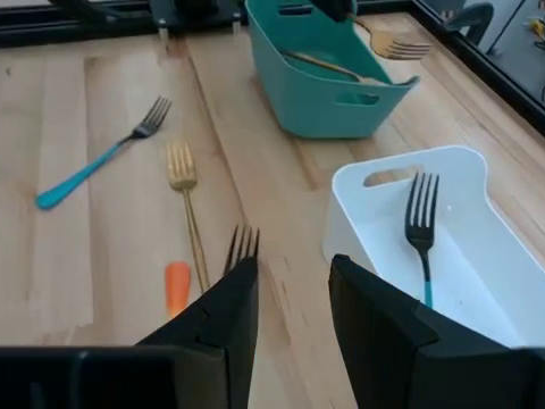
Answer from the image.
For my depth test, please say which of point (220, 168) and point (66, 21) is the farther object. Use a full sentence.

Of the two, point (220, 168) and point (66, 21), the farther is point (66, 21).

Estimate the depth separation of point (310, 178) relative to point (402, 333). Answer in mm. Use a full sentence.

The distance from the camera to point (310, 178) exceeds that to point (402, 333) by 317 mm.

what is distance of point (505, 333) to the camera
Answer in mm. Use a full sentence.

The camera's distance to point (505, 333) comes out to 295 mm.

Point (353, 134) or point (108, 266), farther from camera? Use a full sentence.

Of the pair point (353, 134) and point (108, 266), the one farther out is point (353, 134).

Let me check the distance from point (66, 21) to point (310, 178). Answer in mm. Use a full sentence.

distance from point (66, 21) to point (310, 178) is roughly 409 mm

